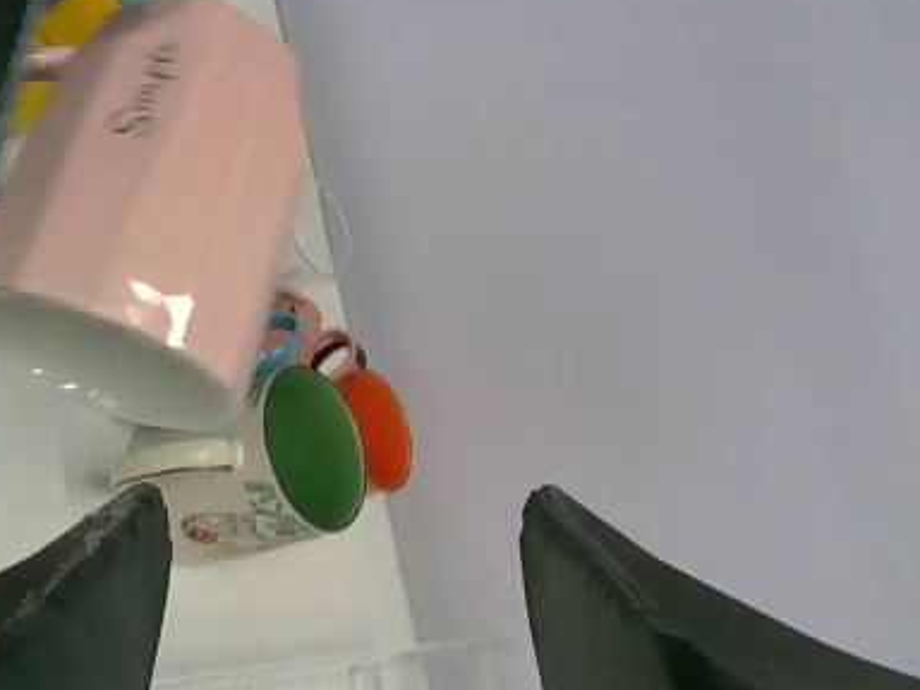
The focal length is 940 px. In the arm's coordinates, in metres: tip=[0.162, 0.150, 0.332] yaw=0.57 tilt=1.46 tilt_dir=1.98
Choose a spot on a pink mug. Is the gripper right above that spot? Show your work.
Pink mug: at (109, 281)
Where the gripper would land: left of the picture
Gap right in the picture ≈ 0.001 m
Gap up in the picture ≈ 0.074 m
Picture right, in the arm's axes = (cos(yaw), sin(yaw)) = (cos(0.57), sin(0.57)) = (0.842, 0.540)
Picture up, in the arm's axes = (-sin(yaw), cos(yaw)) = (-0.540, 0.842)
Move = gap right × picture right + gap up × picture up = 0.001 × (0.842, 0.540) + 0.074 × (-0.540, 0.842) = (-0.039, 0.063) m
Target = tip + move = (0.162, 0.150) + (-0.039, 0.063) = (0.123, 0.213) m
Length of the move = √((-0.039)² + 0.063²) = 0.074 m
Lined up (within 0.02 m)? 0.074 ≥ 0.02, so no
